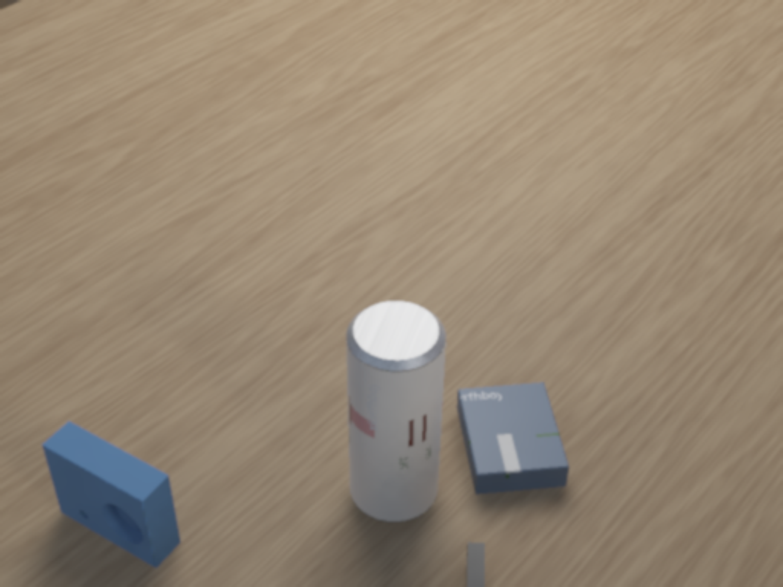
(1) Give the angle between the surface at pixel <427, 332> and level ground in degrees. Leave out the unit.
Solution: 0
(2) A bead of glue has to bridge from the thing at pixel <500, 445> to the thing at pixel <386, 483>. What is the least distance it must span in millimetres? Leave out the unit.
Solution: 22
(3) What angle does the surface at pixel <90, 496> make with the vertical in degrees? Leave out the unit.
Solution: 0
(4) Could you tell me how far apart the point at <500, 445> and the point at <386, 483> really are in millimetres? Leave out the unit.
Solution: 86
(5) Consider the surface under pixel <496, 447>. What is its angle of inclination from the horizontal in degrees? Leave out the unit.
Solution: 0
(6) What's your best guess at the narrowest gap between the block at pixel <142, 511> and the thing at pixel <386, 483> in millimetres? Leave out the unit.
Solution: 103
